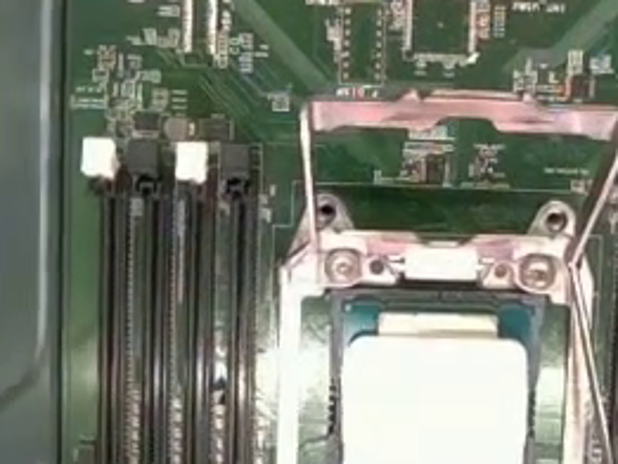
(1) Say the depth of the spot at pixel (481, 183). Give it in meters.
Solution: 0.227 m
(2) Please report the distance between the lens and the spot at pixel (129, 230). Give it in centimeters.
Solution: 23.2 cm
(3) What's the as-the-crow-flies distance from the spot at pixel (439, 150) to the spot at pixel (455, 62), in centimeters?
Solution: 2.2 cm
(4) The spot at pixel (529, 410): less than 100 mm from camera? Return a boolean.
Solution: false
